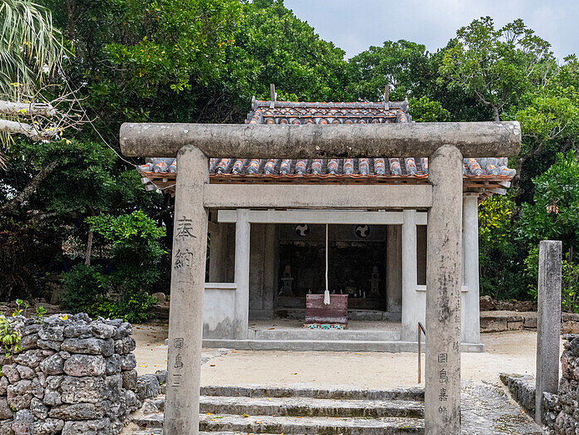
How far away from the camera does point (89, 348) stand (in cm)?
515

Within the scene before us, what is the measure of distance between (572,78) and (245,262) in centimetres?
1276

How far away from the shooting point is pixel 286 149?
5011 mm

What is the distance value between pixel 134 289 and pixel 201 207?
8952 millimetres

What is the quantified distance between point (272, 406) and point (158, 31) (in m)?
10.2

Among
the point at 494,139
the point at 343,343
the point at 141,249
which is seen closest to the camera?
the point at 494,139

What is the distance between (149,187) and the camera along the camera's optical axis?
419 inches

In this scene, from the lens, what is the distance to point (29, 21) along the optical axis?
8.23 metres

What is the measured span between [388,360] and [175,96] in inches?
412

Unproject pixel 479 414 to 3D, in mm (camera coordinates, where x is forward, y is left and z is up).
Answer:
(5982, -2148, -2227)

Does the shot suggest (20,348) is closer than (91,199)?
Yes

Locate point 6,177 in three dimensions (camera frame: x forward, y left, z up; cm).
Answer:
(1496, 746, 104)

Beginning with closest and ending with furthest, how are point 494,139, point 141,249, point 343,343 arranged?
1. point 494,139
2. point 343,343
3. point 141,249

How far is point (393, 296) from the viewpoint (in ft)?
39.4

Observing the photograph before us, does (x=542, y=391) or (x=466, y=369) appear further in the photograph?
(x=466, y=369)

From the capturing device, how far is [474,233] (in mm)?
9886

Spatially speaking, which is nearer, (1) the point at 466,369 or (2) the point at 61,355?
(2) the point at 61,355

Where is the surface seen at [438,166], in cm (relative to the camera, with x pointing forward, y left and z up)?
(474, -131, 44)

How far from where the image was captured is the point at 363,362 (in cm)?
840

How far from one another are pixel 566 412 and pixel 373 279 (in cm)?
844

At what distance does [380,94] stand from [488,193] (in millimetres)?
10775

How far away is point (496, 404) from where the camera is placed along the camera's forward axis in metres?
6.32

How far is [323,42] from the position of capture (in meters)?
20.4
